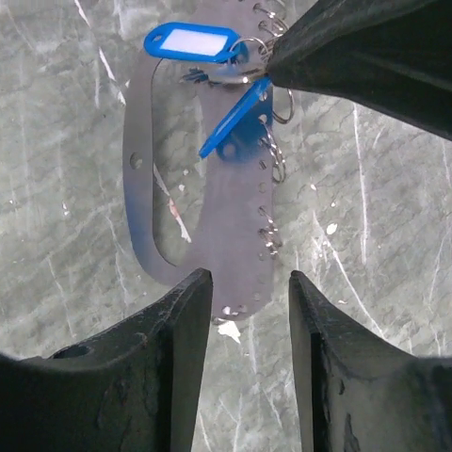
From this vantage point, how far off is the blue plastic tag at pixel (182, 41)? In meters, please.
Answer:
About 0.179 m.
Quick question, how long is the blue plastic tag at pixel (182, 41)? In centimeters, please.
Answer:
About 4.6 cm.
